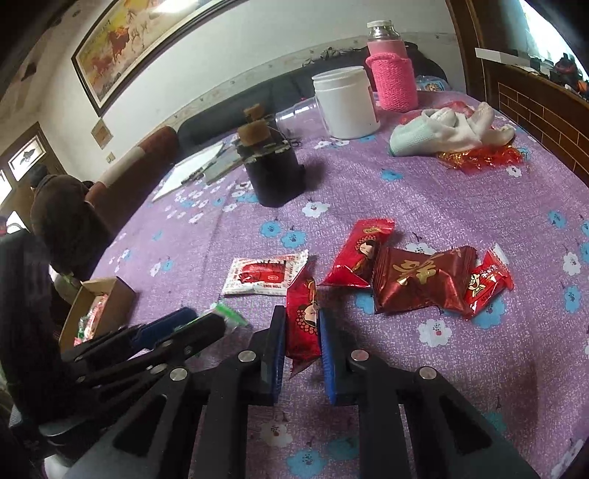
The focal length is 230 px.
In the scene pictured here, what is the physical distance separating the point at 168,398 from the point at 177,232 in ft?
0.95

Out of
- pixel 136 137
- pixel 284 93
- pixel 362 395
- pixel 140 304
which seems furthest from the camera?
pixel 136 137

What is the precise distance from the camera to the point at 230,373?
67 millimetres

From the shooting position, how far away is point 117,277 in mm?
221

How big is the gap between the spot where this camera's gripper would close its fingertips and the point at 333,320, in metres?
0.03

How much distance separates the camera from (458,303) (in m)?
0.10

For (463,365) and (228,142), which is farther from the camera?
(228,142)

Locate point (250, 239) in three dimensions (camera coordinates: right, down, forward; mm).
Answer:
(-48, -14, 218)

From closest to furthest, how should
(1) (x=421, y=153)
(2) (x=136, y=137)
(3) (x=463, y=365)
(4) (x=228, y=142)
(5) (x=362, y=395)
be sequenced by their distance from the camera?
1. (5) (x=362, y=395)
2. (3) (x=463, y=365)
3. (1) (x=421, y=153)
4. (4) (x=228, y=142)
5. (2) (x=136, y=137)

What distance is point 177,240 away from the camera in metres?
0.28

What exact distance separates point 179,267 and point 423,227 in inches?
9.81

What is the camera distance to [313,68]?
985mm

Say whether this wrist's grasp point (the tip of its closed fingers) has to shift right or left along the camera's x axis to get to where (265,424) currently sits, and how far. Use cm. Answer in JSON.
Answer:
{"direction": "left", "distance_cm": 2.2}

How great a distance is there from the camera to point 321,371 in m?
0.12

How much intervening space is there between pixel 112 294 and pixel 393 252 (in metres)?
0.30

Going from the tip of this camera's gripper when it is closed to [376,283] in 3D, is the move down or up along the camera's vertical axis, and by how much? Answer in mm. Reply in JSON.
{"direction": "up", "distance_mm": 19}

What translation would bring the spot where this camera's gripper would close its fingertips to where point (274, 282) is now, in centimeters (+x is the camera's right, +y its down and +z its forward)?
(-2.0, -1.5, 3.6)

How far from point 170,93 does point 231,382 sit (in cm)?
199.4

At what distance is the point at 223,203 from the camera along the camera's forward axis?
11.40 inches

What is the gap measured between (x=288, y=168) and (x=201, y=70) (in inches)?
65.16

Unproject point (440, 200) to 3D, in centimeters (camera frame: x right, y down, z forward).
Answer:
(11.4, -4.4, 15.6)

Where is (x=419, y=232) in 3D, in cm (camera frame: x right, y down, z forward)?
(8.9, -1.6, 15.2)

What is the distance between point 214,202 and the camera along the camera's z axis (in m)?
0.31

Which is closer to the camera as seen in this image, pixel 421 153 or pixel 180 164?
pixel 421 153

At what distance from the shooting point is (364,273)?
5.31 inches

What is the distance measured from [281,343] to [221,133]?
1.51 metres

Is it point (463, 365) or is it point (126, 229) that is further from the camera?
point (126, 229)
